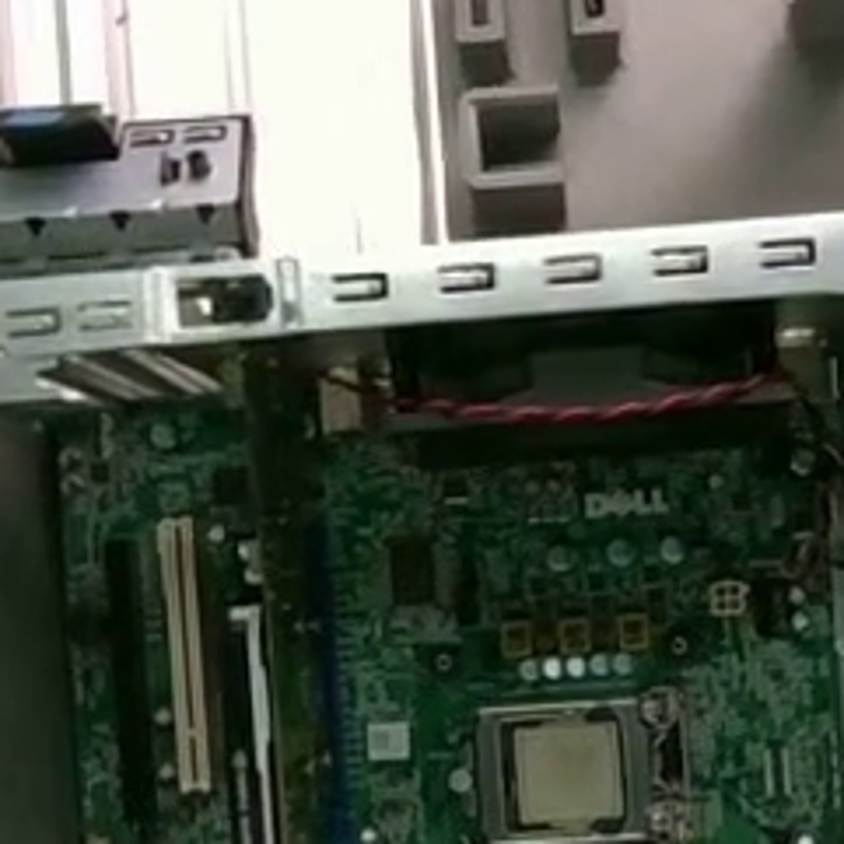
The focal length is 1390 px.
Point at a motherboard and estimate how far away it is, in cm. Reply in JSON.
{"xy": [400, 670], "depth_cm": 43.9}
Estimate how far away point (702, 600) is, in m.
0.438
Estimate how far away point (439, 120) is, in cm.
45.2
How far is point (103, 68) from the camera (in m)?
0.457
